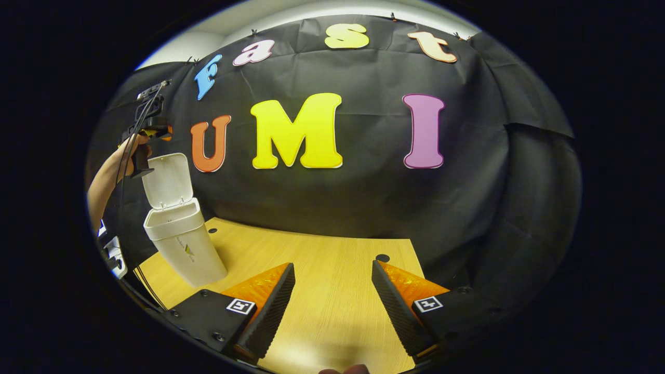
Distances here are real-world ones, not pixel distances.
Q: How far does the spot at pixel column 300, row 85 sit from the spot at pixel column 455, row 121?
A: Approximately 0.581 m.
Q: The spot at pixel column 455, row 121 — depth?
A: Its depth is about 0.416 m.
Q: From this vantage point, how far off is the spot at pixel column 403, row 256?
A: 0.545 m from the camera.
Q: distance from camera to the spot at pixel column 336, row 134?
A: I'd estimate 0.508 m.
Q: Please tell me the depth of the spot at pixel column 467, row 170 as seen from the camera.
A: Estimated at 0.458 m.
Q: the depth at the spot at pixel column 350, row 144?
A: The depth is 0.511 m.
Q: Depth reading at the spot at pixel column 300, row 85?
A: Its depth is about 0.479 m.
